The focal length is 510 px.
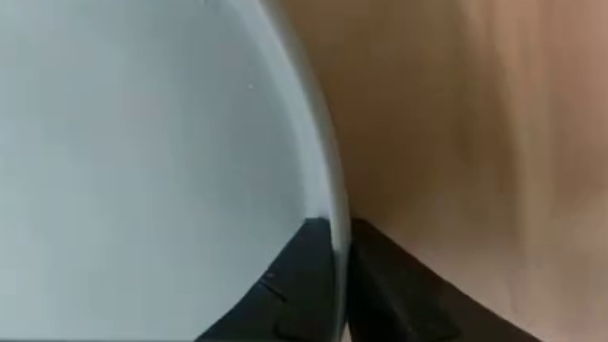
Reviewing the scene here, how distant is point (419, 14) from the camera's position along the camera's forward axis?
9.1 centimetres

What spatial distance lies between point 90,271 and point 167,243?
2.8 cm

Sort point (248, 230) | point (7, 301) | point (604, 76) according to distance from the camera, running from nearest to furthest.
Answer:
point (604, 76)
point (248, 230)
point (7, 301)

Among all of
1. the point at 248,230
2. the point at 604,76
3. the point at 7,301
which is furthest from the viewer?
the point at 7,301

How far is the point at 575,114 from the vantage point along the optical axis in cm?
9.0

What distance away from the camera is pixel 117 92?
11.6 cm

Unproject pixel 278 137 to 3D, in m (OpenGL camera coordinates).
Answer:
(-0.005, 0.007, -0.106)

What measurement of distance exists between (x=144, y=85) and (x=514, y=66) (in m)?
0.077

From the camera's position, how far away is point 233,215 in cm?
11.6

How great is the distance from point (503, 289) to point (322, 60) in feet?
0.193

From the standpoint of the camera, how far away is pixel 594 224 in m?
0.095

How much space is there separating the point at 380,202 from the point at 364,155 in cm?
1.1

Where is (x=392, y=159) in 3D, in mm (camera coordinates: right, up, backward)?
(18, 2, -102)

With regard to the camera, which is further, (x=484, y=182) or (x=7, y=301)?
(x=7, y=301)

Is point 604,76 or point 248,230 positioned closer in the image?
point 604,76

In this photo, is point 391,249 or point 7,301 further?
point 7,301

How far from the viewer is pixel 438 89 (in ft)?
0.312

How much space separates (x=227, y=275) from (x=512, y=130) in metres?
0.070

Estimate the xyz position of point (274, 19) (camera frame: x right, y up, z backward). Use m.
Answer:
(-0.005, 0.028, -0.095)

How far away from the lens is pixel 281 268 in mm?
80

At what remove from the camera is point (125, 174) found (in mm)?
123

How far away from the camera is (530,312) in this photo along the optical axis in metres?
0.105

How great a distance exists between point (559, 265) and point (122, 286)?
10.4 centimetres
